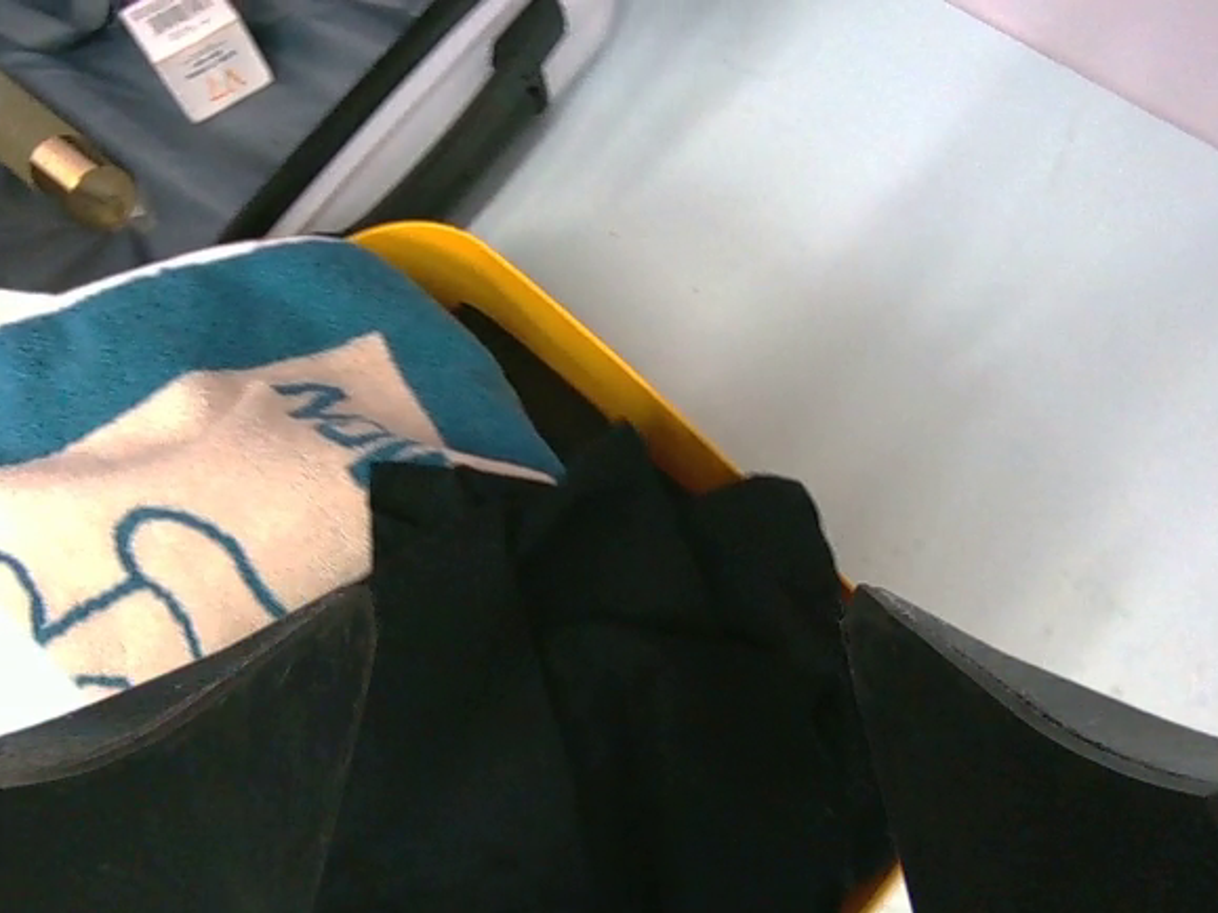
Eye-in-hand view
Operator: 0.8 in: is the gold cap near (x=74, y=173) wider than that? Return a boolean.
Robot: true
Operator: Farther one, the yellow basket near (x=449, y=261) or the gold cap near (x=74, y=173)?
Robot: The gold cap, it's more distant.
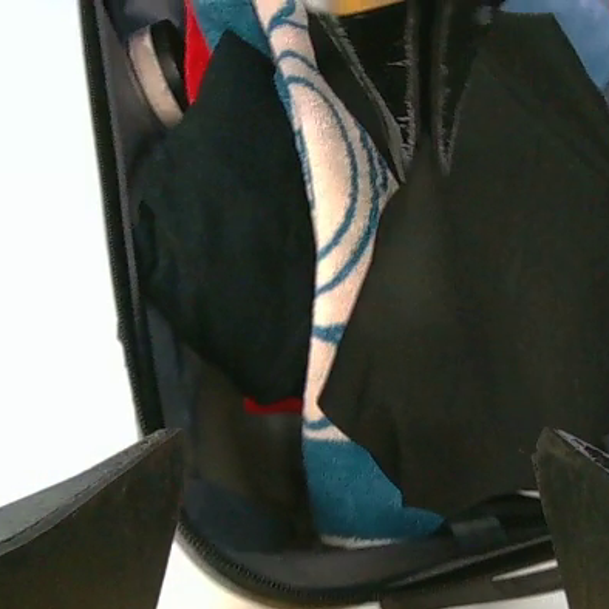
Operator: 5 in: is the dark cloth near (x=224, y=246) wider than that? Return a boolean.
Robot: false
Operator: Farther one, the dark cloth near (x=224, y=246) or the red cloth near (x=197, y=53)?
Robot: The red cloth, it's more distant.
